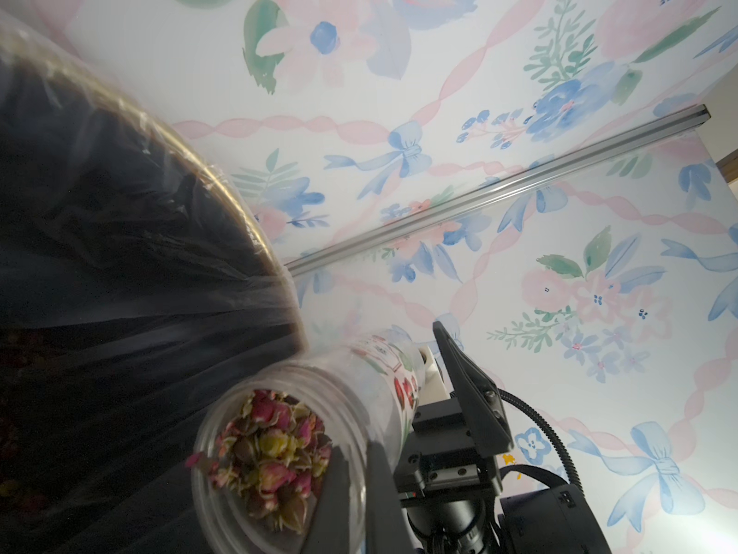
From the lens, pixel (590, 498) is about 58.8cm away.
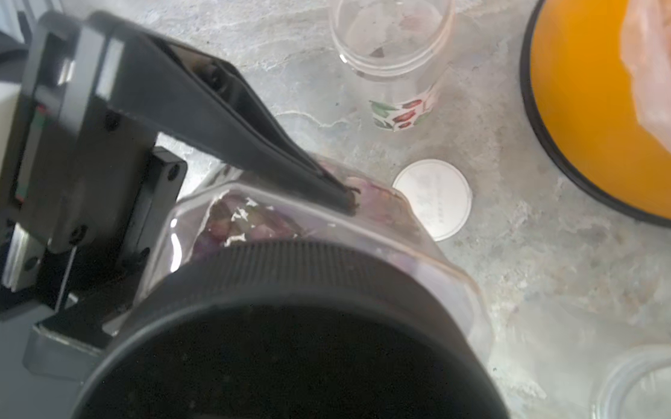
From the lens, pixel (22, 162) is about 11.1cm away.
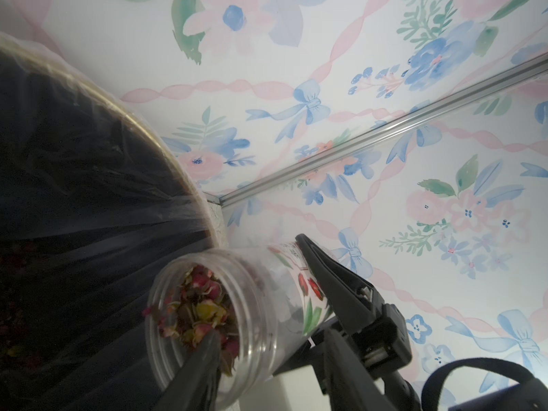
From the lens, pixel (412, 122) is about 65.5cm away.
